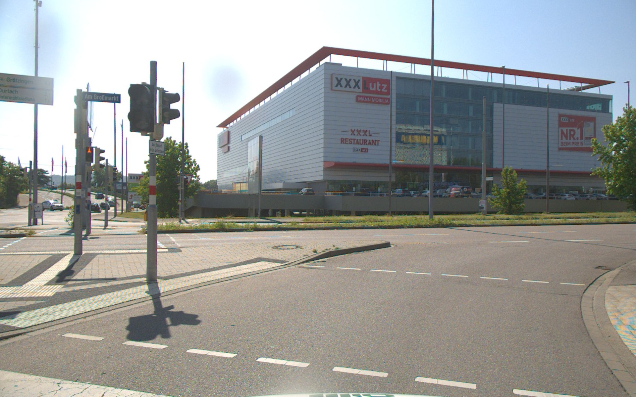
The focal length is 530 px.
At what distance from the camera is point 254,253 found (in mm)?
12281

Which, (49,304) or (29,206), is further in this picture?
(29,206)

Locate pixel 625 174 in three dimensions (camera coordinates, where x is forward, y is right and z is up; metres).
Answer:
(53.68, 30.38, 1.99)

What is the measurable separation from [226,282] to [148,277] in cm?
126

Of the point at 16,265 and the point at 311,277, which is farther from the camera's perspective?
the point at 16,265

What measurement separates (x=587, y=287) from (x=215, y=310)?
249 inches

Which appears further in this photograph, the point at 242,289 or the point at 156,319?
the point at 242,289

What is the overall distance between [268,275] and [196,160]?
157 feet

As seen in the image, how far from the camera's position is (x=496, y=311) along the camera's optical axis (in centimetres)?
715

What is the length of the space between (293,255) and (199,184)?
43.7m

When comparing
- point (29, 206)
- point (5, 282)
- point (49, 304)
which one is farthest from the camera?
point (29, 206)

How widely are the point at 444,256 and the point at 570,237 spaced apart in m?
8.12

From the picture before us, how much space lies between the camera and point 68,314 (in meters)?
6.45

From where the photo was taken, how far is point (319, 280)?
9.25 meters

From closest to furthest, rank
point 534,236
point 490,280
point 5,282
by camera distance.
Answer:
point 5,282, point 490,280, point 534,236

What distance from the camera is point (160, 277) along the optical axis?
30.0 feet

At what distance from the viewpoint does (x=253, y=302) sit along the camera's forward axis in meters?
7.37

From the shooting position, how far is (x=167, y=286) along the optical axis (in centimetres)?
835

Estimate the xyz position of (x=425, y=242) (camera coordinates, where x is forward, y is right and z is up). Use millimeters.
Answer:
(15509, 2979, -1306)

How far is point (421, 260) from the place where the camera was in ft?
38.7

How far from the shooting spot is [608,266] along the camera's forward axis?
454 inches

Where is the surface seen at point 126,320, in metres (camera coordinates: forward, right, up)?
(6.26, -2.31, -1.40)

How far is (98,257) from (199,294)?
4.70 metres
